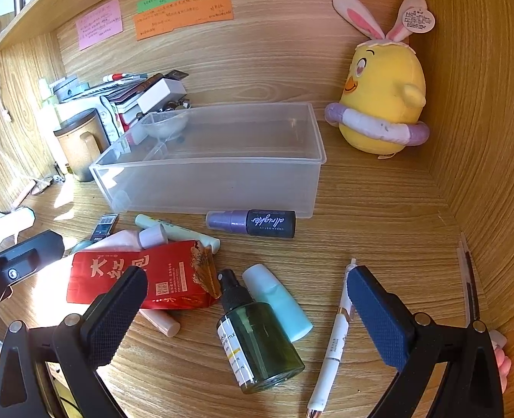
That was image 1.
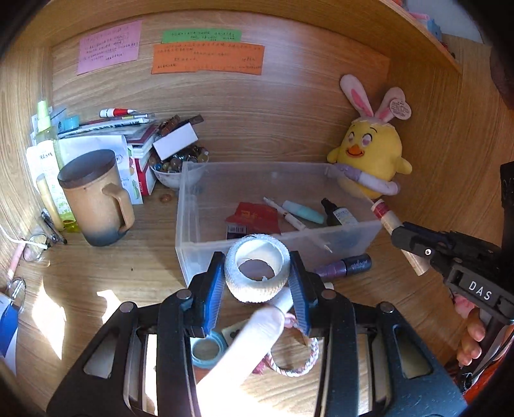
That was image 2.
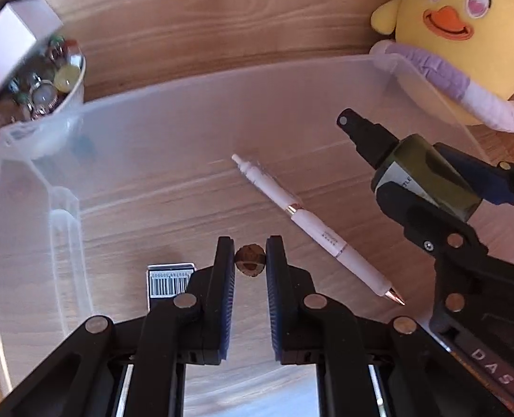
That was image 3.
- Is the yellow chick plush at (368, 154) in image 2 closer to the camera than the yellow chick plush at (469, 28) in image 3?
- no
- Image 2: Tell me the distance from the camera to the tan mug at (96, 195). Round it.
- 0.17 m
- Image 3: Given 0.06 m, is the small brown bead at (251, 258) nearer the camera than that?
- no
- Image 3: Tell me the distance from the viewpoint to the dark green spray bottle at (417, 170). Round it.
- 0.12 m
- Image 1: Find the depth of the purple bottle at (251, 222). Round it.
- 0.22 m
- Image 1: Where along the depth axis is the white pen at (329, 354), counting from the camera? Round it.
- 0.13 m
